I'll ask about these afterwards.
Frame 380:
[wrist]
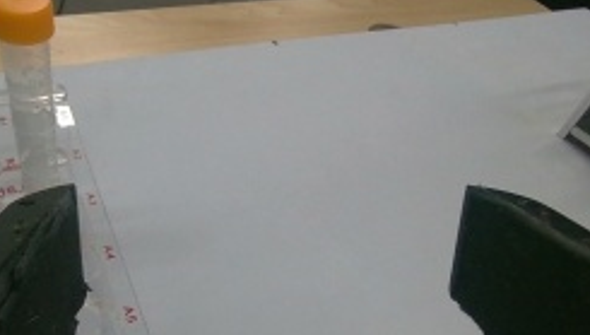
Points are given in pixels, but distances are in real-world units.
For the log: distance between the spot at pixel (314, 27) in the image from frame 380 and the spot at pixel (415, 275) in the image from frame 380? 11.6 inches or so.
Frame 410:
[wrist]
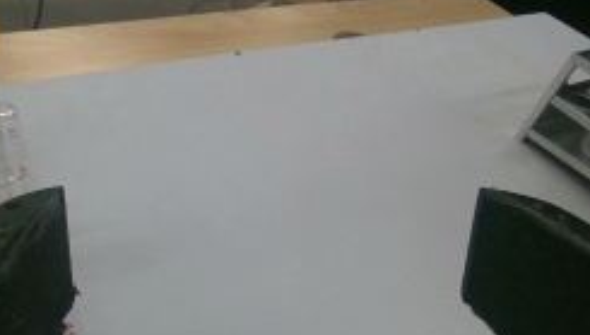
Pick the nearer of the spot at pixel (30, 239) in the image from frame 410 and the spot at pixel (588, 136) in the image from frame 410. The spot at pixel (30, 239) in the image from frame 410 is closer.
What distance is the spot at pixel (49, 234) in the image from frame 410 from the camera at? Close to 3.2 inches.
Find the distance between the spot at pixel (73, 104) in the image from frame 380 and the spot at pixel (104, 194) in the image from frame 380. Just about 3.1 inches.
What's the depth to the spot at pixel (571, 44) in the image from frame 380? 21.9 inches from the camera.
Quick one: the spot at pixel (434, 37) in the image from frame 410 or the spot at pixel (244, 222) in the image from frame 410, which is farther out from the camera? The more distant is the spot at pixel (434, 37) in the image from frame 410.
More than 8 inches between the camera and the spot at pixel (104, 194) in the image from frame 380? Yes.
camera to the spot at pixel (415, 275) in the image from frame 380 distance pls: It's about 11.2 inches away.
